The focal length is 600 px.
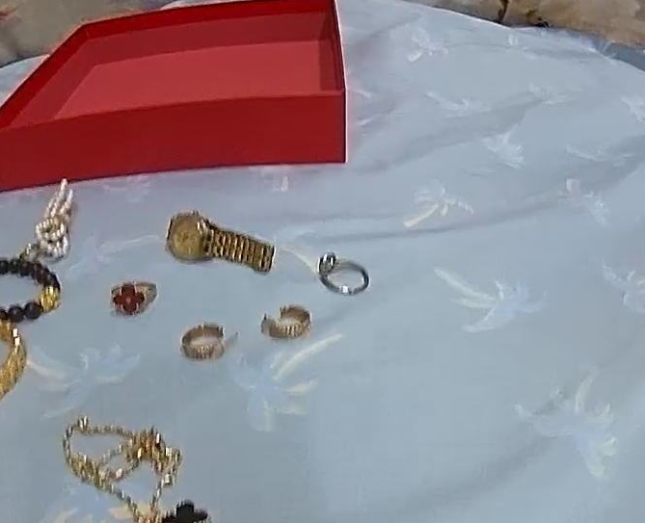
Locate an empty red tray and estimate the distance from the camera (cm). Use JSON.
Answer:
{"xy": [165, 141], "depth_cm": 36.0}

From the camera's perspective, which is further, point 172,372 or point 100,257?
point 100,257

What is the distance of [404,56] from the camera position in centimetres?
51.0

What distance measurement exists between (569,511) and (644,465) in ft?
0.125

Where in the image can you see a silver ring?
[343, 275]

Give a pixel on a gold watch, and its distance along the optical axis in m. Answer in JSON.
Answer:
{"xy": [218, 242], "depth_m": 0.280}

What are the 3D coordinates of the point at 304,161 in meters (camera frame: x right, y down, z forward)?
(-0.011, -0.063, 0.371)

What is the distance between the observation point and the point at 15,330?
233 millimetres

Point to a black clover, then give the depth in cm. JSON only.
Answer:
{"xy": [185, 519], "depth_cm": 15.8}

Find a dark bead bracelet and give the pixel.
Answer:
[1,290]

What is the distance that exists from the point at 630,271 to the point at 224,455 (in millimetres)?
220

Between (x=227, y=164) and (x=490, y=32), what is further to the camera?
(x=490, y=32)

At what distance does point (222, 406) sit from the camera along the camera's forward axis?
0.198 metres

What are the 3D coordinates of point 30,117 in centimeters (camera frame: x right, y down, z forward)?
(-22.4, -12.7, 42.6)

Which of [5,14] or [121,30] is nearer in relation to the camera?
[121,30]

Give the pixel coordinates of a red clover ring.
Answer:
[133,297]

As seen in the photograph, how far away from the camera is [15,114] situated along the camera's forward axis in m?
0.401

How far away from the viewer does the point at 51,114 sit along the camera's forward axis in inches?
18.25

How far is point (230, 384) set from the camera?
0.679ft

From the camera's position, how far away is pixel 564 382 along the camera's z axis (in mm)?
207

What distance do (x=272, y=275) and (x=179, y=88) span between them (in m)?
0.285

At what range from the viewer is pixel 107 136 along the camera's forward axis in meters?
0.355

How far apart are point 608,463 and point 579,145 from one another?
30.0 cm
